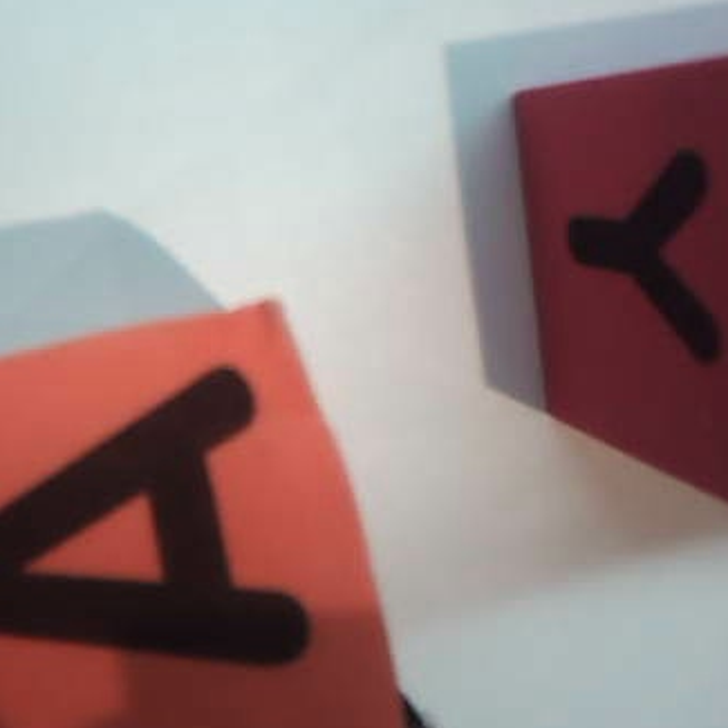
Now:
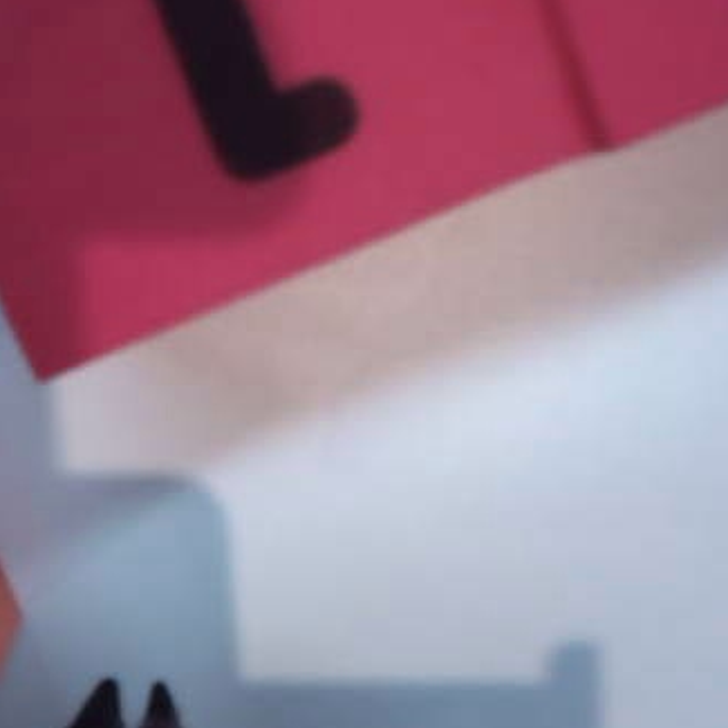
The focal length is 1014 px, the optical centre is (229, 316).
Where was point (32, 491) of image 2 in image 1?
[459, 562]
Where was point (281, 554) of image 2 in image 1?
[637, 651]
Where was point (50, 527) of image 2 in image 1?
[465, 595]
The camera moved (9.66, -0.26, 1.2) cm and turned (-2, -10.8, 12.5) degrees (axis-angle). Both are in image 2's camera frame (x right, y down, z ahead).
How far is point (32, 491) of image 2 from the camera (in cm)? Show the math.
In image 1: (459, 562)
Lens distortion: small
Corrected for the turn = (459, 562) rotated by (2, 10.8, -12.5) degrees = (716, 460)
Shift in x = 716 - 32 = 684 px
Pixels from centre = 716 - 229 = 487 px
Depth = (focal length * move right - pixels from centre * move ahead) / shift = (1014 * 9.66 - 487 * 1.2) / 684 = (9795.24 - 584.4) / 684 = 9210.84 / 684 = 13.5 cm
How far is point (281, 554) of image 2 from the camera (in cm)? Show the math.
In image 1: (637, 651)
Lens distortion: small
Corrected for the turn = (637, 651) rotated by (2, 10.8, -12.5) degrees = (942, 519)
Shift in x = 942 - 281 = 661 px
Pixels from centre = 942 - 229 = 713 px
Depth = (focal length * move right - pixels from centre * move ahead) / shift = (1014 * 9.66 - 713 * 1.2) / 661 = (9795.24 - 855.6) / 661 = 8939.64 / 661 = 13.5 cm
